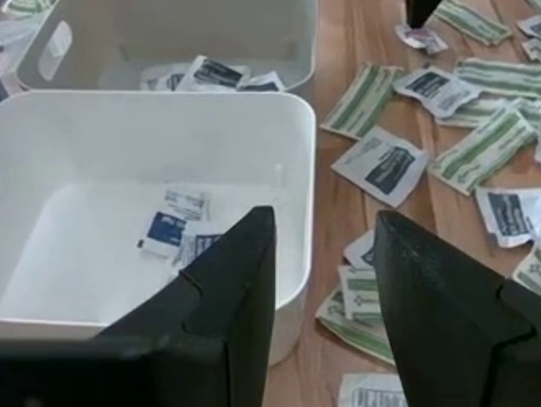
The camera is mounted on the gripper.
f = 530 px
Distance from the claw tips to the white bin at (135, 22) is estimated at 38 centimetres.
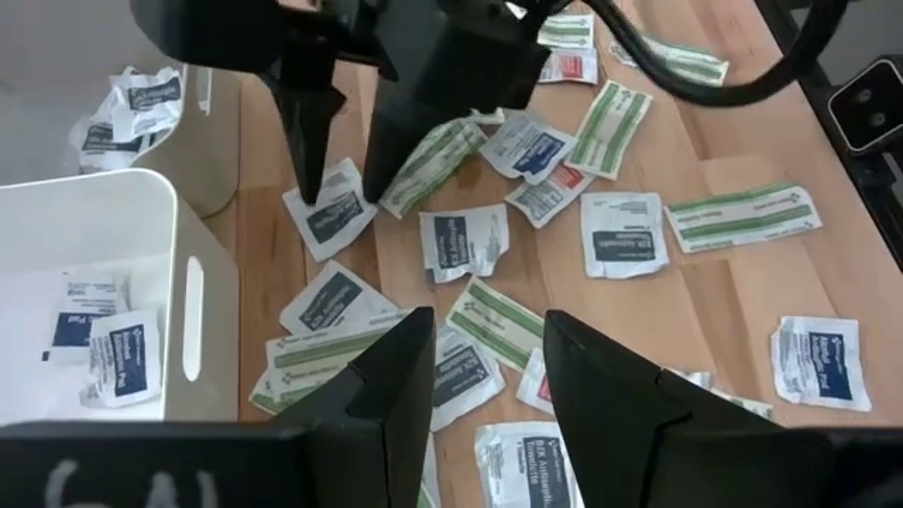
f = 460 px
Distance from the claw tips to the green strip at (494, 340) is estimated at 15 centimetres.
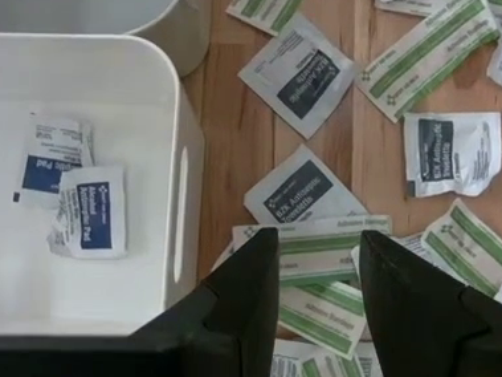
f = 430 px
Distance from the claw tips to the strip at (420, 60) is estimated at 18 centimetres.
